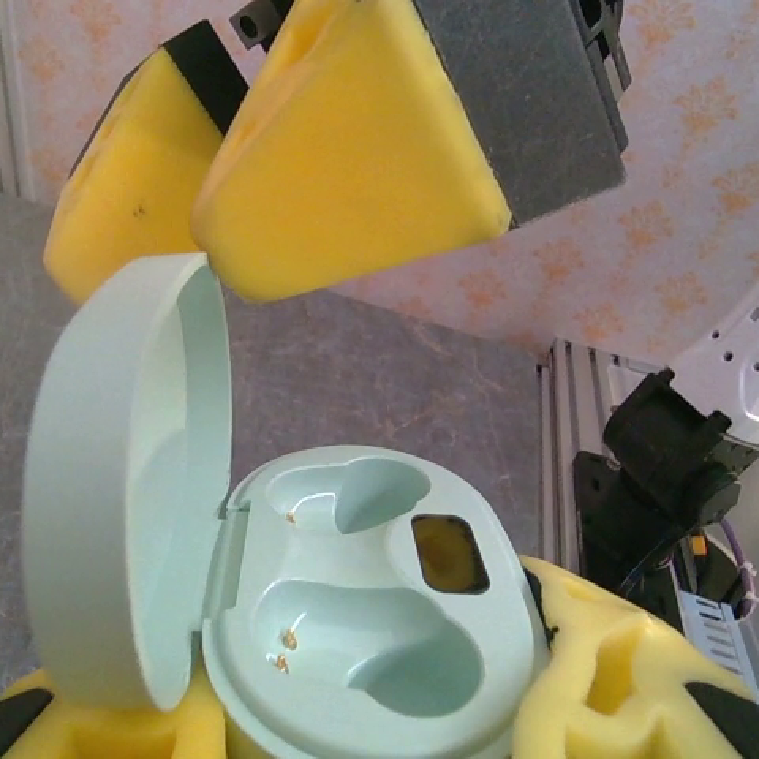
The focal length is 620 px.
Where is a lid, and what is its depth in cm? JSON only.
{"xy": [122, 492], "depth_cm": 4.9}
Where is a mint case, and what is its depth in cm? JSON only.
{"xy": [367, 601], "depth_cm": 7.0}
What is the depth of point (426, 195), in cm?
7.8
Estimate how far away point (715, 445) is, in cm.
38.5
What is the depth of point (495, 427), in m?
0.588
